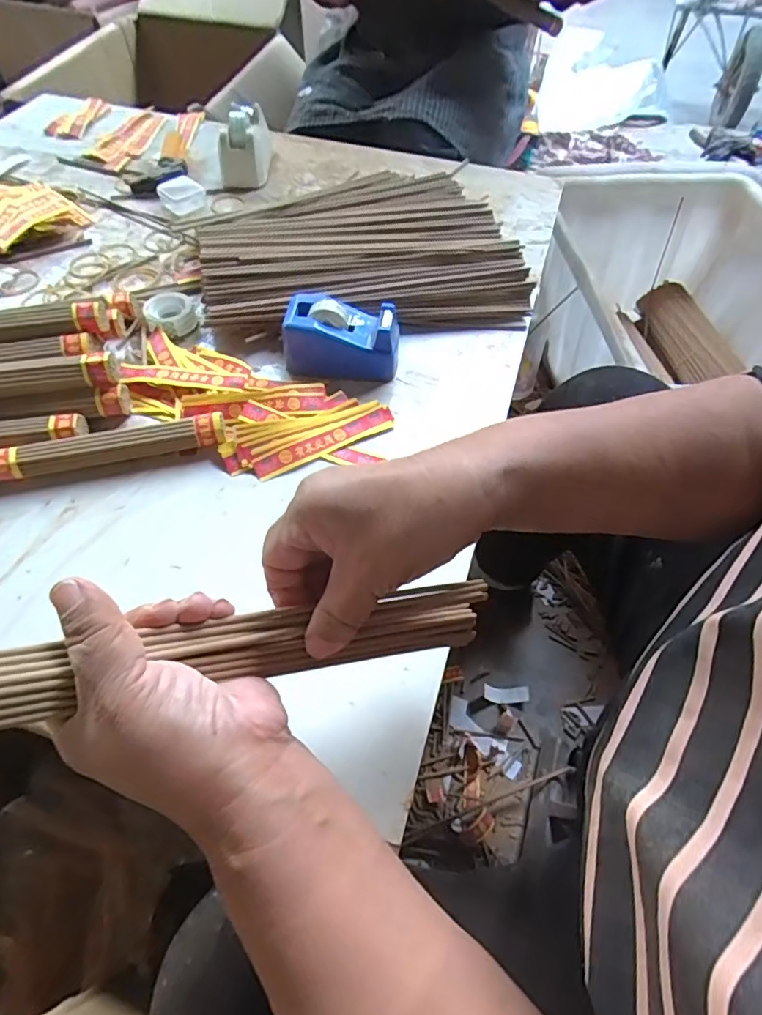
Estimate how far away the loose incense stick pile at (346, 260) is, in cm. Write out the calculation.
Endpoints: (198, 247), (523, 251)
Actual size ≈ 35.9 cm
Apparent size = √((523 − 198)² + (251 − 247)²) = 325 px
Focal length ≈ 550 px
Distance = focal length × actual size ÷ apparent size = 550 × 35.9 ÷ 325 = 60.8 cm
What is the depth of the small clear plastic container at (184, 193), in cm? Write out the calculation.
Endpoints: (161, 204), (203, 187)
Actual size ≈ 5.5 cm
Apparent size = √((203 − 161)² + (204 − 187)²) = 45 px
Distance = focal length × actual size ÷ apparent size = 550 × 5.5 ÷ 45 = 67.2 cm
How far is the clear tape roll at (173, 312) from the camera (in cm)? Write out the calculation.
Endpoints: (142, 314), (204, 314)
Actual size ≈ 6.0 cm
Apparent size = 204 − 142 = 62 px
Distance = focal length × actual size ÷ apparent size = 550 × 6.0 ÷ 62 = 53.2 cm
